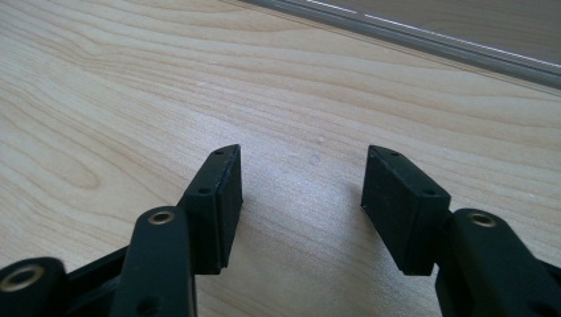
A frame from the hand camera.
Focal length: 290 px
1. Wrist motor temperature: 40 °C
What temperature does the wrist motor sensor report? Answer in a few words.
40 °C
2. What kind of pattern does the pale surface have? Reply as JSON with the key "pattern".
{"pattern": "wood grain"}
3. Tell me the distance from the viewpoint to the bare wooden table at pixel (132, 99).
Its depth is about 5.4 inches.
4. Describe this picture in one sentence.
Two black gripper fingers are held open over an empty, light wood-grain surface, with a grey strip running across the top right corner.
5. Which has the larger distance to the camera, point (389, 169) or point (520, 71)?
Looks like point (520, 71).
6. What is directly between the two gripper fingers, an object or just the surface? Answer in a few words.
Just the bare surface.
